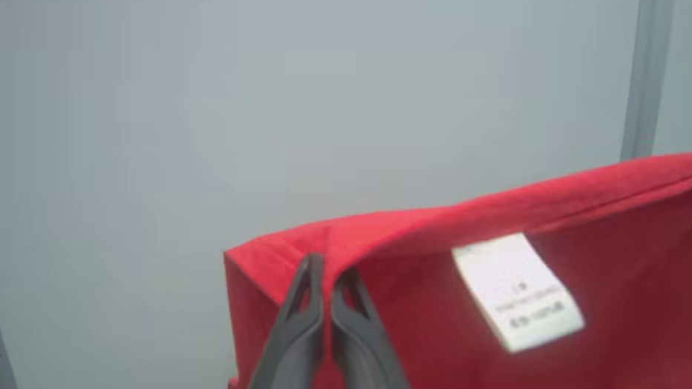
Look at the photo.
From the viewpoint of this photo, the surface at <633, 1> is 529 millimetres away.
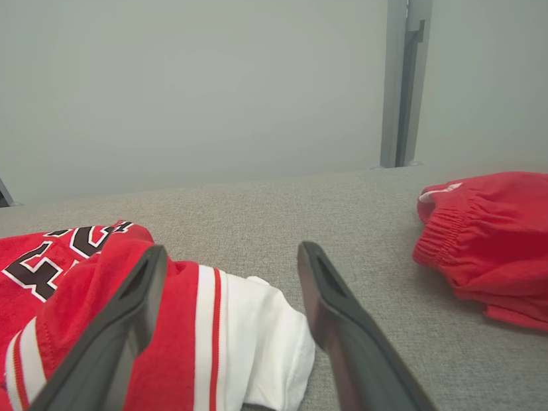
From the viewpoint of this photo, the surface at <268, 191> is 413 millimetres away.
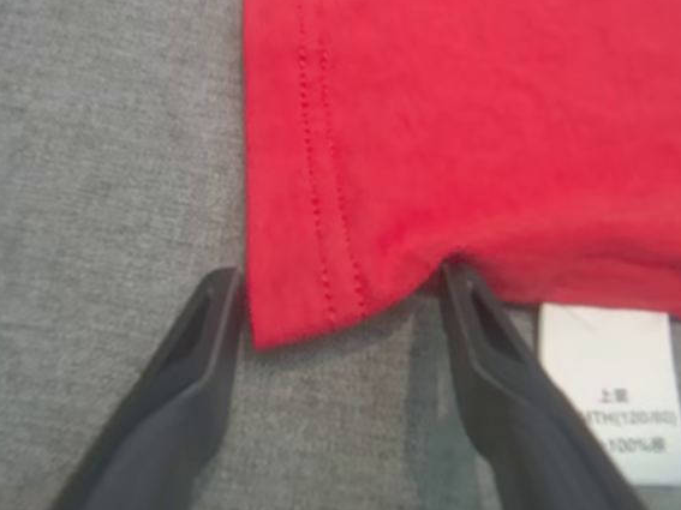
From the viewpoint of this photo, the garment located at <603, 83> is 141 millimetres away.
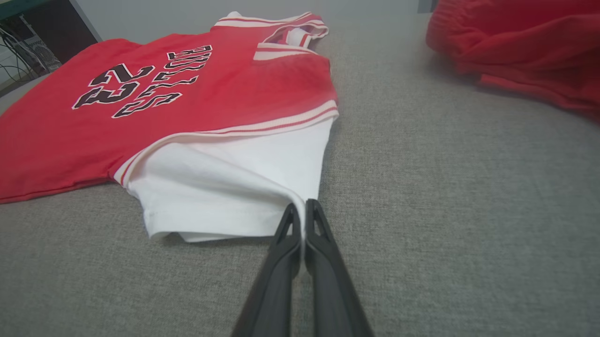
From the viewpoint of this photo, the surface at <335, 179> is 139 millimetres away.
